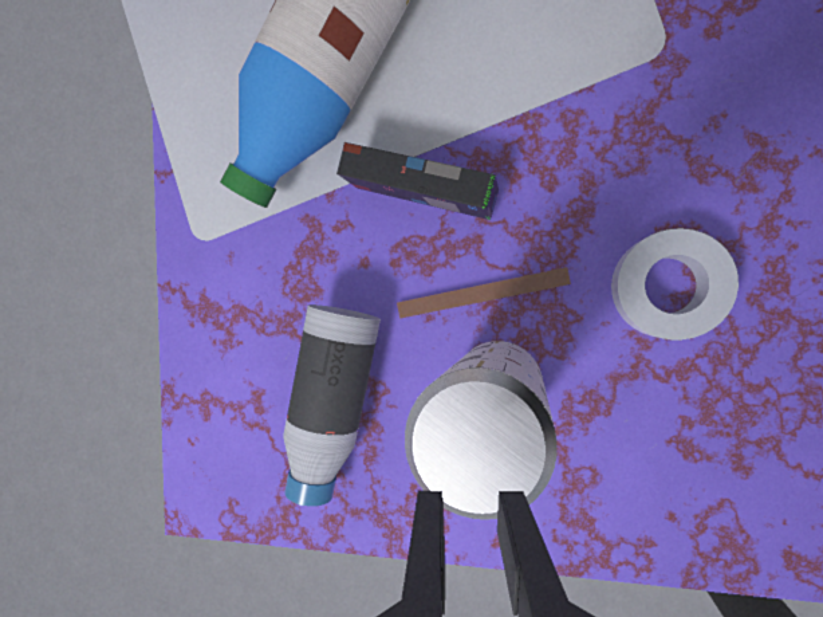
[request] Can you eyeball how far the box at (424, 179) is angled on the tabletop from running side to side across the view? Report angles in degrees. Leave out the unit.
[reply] 15
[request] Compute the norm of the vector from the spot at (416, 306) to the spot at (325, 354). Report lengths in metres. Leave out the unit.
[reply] 0.065
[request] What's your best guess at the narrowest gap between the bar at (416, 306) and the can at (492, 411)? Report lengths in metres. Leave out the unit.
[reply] 0.025
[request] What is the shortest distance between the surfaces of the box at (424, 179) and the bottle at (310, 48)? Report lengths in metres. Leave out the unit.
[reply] 0.012
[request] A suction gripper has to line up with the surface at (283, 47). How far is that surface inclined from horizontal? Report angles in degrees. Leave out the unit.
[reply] 4
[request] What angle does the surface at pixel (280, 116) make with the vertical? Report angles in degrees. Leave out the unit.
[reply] 51
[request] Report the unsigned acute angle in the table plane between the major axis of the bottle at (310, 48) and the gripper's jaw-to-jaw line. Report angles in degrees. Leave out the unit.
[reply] 58
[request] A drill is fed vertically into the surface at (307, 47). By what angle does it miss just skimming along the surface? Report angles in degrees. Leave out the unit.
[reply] 65
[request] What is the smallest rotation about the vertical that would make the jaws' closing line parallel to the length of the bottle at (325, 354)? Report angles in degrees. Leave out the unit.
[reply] 78
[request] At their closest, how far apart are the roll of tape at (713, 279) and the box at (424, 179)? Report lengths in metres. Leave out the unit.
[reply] 0.079
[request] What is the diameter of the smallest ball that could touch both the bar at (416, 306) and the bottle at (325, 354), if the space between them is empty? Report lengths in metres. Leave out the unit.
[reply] 0.013
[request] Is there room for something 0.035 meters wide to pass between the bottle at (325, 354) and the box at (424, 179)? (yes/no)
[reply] yes
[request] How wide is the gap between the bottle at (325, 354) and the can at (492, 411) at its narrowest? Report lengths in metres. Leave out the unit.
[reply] 0.051
